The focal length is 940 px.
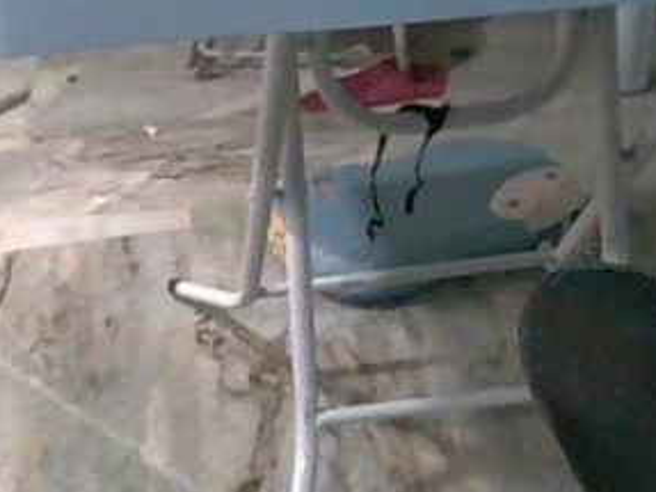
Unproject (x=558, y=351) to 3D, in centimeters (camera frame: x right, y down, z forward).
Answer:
(2.3, 1.1, 10.1)

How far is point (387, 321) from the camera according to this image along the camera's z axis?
1.289 metres

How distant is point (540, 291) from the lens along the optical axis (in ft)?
0.350

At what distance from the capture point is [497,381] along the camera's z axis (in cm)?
120.6

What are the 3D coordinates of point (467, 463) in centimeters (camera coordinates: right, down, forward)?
(15.5, 24.7, 110.1)

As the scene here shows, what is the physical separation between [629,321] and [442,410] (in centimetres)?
96.4

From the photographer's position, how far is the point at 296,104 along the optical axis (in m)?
0.855

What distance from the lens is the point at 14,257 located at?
1.378 metres

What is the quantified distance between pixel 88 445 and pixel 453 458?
429 mm

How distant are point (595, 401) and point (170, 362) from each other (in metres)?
1.150

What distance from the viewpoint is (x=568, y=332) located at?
9.9 centimetres

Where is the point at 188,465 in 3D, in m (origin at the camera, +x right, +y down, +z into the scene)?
(-0.163, 0.257, 1.081)

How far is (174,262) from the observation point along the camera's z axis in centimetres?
138.3

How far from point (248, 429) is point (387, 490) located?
18.1 cm

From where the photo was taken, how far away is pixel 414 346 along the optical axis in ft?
4.102

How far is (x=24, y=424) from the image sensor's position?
3.654ft
